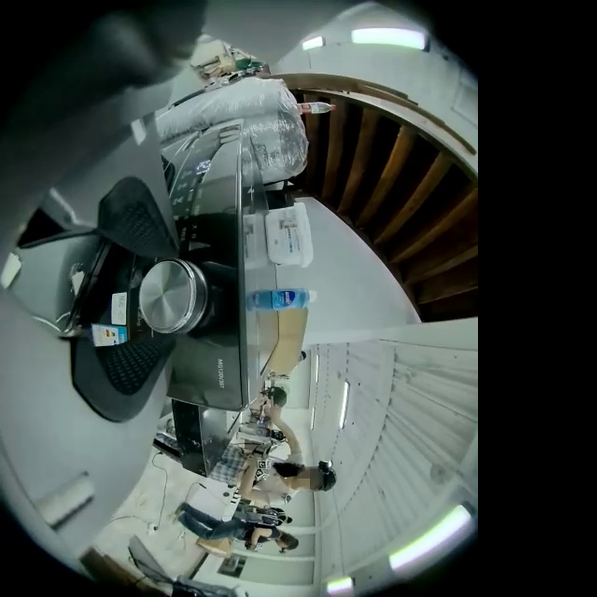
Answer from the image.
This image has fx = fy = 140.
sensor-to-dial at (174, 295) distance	102 millimetres
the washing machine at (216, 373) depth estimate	106 millimetres
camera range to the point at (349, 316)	1301 millimetres
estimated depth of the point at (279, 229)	322 millimetres
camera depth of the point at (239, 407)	102 millimetres
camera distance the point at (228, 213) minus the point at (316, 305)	-1306 millimetres
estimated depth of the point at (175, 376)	113 millimetres
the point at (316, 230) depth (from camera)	1473 millimetres
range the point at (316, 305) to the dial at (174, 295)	1579 millimetres
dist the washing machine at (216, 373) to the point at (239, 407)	36 millimetres
